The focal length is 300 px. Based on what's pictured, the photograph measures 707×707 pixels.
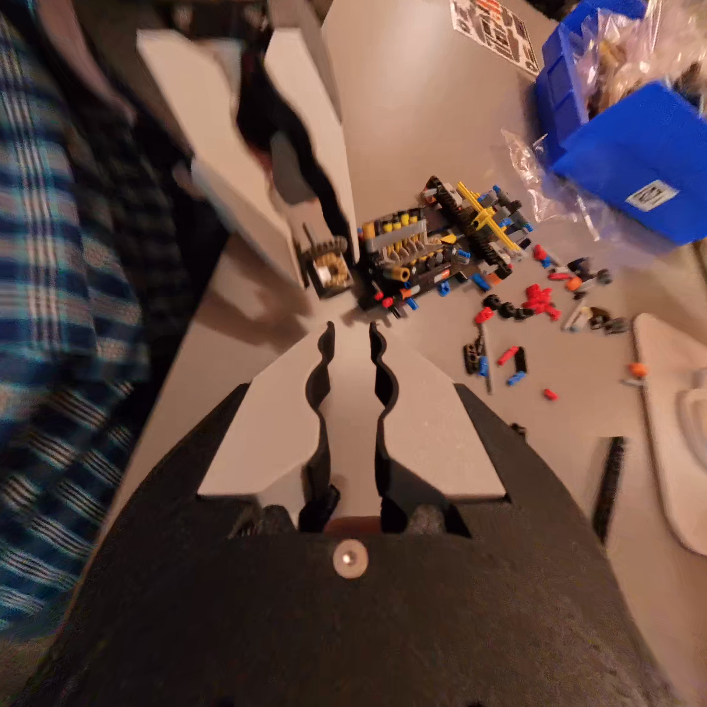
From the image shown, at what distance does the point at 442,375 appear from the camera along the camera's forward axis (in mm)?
98

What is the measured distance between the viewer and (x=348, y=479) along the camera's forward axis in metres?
0.162

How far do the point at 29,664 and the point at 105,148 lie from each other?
688 millimetres

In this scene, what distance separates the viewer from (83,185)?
0.135 m

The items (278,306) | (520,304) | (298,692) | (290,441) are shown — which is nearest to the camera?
(298,692)

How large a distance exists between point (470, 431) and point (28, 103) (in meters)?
0.202

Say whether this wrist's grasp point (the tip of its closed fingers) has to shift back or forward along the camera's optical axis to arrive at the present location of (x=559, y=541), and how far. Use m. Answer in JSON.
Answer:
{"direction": "back", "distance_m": 0.097}

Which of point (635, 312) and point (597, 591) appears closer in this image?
point (597, 591)

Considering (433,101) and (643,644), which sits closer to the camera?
(643,644)

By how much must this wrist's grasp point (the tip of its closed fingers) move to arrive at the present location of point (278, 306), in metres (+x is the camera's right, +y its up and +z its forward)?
(-0.046, 0.013, 0.027)

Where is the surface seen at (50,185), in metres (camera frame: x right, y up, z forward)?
(-0.117, 0.065, 0.115)

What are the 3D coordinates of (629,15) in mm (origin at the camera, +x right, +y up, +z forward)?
(336, 412, 361)

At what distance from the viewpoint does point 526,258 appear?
286mm

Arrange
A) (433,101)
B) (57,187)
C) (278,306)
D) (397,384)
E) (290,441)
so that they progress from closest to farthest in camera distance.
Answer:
(290,441) < (397,384) < (57,187) < (278,306) < (433,101)

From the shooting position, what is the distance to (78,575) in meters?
0.202

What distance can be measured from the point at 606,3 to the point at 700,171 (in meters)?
0.235

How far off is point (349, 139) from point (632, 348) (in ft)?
1.114

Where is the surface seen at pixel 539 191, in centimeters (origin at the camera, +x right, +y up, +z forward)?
(20.0, 17.4, 32.0)

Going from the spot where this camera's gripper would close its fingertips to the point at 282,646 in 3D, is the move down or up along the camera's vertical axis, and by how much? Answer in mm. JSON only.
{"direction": "down", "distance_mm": 55}

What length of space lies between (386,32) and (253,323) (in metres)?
0.373

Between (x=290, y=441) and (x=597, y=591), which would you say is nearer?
(x=597, y=591)

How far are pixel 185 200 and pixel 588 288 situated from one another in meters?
0.391

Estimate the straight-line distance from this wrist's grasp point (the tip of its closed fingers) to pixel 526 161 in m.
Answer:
0.312

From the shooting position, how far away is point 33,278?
0.104m

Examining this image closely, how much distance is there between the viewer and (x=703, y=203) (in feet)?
1.192

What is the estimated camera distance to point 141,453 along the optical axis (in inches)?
5.25

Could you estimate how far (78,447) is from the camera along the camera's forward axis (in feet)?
0.512
